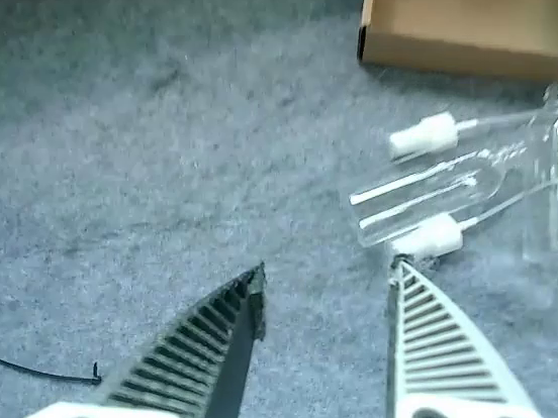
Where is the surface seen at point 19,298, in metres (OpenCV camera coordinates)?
(-0.174, 0.060, 0.307)

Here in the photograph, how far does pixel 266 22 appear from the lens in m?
0.340

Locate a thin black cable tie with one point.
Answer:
[44,374]

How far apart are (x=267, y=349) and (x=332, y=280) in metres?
0.059

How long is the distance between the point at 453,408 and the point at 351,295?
0.685 ft

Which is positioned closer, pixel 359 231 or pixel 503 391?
pixel 503 391

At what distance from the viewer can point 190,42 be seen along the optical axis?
13.51 inches

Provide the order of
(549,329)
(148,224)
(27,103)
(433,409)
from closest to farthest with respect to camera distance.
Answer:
(433,409)
(549,329)
(148,224)
(27,103)

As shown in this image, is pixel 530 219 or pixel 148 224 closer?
pixel 530 219

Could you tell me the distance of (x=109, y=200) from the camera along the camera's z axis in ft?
1.041

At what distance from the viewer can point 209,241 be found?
0.990ft

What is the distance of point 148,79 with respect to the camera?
339 millimetres

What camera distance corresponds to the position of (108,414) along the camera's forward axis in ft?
0.253

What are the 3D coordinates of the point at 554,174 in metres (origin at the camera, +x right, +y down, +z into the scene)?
(0.173, -0.022, 0.287)

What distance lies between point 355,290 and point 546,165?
0.474 feet

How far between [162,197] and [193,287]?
6.6 cm

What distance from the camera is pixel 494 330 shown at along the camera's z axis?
26.8cm

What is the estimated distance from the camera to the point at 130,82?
13.38 inches
